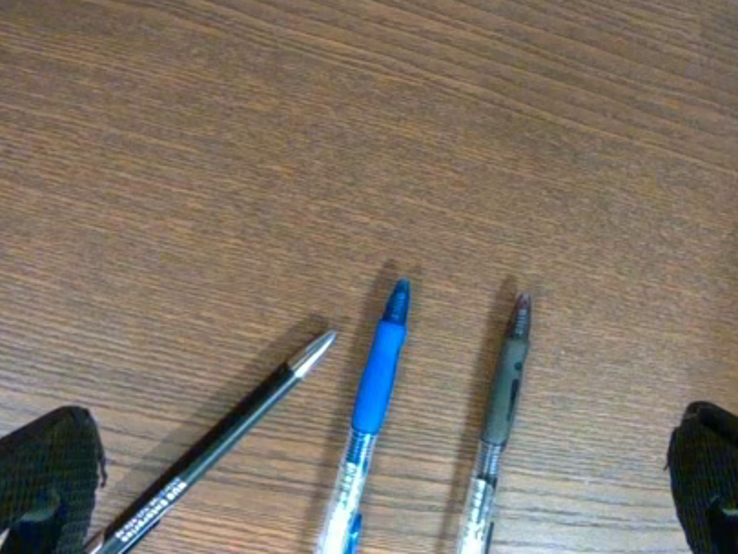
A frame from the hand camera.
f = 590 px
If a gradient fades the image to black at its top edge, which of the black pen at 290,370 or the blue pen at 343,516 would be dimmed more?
the black pen
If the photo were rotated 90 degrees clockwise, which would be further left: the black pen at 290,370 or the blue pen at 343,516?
the blue pen
